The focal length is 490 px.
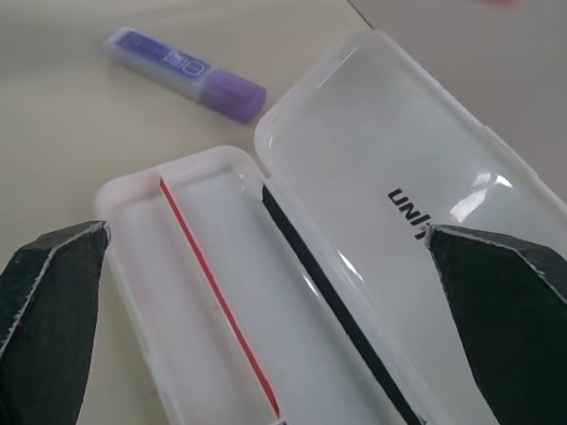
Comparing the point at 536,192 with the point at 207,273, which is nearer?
the point at 536,192

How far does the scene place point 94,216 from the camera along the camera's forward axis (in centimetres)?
24.0

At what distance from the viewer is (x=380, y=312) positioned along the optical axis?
0.216 metres

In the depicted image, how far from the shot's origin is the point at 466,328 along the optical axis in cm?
9.5

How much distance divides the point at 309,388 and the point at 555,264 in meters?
0.148

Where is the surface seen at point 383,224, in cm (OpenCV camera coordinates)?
(4.3, 0.5, 22.0)

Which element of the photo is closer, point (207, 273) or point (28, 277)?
point (28, 277)

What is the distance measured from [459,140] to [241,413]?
14.1cm

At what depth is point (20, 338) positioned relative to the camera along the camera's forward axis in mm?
61

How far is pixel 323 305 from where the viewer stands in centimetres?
22.5

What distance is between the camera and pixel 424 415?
20.2 cm

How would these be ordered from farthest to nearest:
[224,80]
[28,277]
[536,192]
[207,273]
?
[224,80] → [207,273] → [536,192] → [28,277]

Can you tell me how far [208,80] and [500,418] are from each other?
0.243 metres

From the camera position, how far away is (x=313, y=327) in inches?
8.65

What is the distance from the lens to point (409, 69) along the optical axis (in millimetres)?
222

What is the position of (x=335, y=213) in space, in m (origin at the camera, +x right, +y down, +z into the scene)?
(0.024, 0.000, 0.233)

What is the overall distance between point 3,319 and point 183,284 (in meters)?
0.167

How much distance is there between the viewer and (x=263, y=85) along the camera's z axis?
31.0 cm

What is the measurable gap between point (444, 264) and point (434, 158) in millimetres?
119

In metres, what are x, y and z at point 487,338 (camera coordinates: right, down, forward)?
(0.034, 0.021, 0.087)

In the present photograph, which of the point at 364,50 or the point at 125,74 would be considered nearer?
the point at 364,50

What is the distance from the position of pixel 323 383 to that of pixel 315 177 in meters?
0.093

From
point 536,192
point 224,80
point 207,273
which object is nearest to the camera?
point 536,192
